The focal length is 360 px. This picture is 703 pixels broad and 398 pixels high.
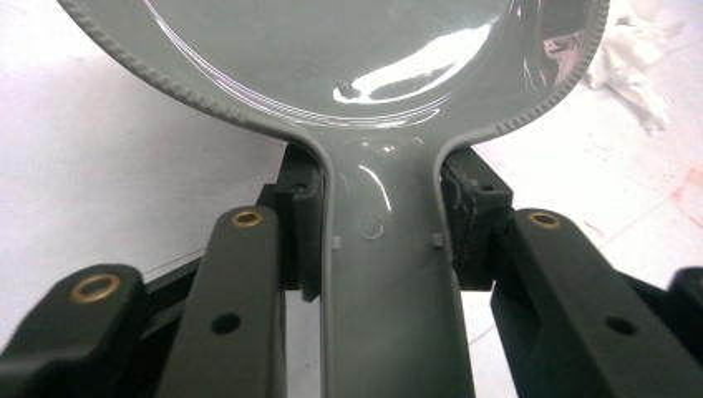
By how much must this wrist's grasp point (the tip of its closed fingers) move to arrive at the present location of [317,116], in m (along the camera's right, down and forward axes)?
(-0.015, -0.020, 0.000)

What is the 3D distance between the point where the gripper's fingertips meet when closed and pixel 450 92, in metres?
0.041

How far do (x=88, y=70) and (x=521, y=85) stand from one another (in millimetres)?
199

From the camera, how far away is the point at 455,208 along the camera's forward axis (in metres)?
0.088

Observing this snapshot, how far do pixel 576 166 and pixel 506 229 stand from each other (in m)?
0.181

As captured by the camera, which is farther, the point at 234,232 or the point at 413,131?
the point at 413,131

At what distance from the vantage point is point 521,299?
0.072 meters

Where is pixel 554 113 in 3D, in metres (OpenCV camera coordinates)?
(0.137, -0.058, 0.242)

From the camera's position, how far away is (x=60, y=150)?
0.519 feet

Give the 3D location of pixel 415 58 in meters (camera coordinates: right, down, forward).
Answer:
(0.021, -0.046, 0.118)

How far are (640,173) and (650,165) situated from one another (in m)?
0.014

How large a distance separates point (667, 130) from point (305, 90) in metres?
0.286

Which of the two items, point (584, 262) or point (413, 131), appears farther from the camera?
point (413, 131)

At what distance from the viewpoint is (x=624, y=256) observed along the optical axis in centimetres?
20.2

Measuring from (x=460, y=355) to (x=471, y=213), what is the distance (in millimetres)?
31

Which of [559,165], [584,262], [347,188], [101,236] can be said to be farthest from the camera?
[559,165]

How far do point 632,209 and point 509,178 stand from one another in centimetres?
8.3

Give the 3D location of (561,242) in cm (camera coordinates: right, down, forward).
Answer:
(4.2, 0.9, 7.1)

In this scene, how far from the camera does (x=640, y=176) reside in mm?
233

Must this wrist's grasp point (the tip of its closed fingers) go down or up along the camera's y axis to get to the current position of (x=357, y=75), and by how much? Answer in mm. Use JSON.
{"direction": "up", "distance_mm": 34}

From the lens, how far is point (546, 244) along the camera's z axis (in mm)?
70

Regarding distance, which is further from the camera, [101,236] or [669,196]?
[669,196]

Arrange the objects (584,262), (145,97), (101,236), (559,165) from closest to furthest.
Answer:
(584,262) → (101,236) → (145,97) → (559,165)

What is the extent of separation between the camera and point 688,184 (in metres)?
0.238

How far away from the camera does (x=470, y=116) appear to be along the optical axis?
10.9cm

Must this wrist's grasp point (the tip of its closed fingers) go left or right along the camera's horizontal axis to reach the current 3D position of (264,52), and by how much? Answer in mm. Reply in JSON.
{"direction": "left", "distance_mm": 31}

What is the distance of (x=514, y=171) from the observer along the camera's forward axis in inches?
8.35
